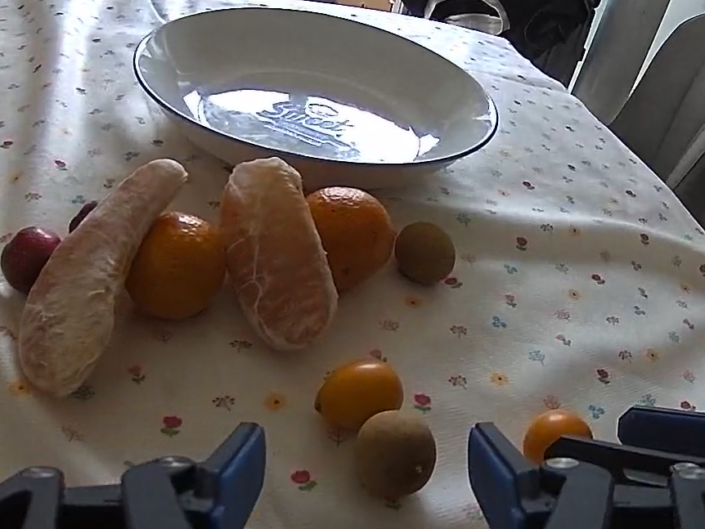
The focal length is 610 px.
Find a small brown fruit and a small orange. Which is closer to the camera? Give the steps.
Small brown fruit: at (392, 445), depth: about 17.6 cm
Small orange: at (356, 230), depth: about 23.0 cm
Compare the depths: 17.6 < 23.0
Closer: small brown fruit
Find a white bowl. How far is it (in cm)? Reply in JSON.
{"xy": [352, 101], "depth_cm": 37.2}
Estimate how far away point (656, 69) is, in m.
1.16
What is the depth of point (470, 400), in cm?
22.3
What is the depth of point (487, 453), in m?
0.12
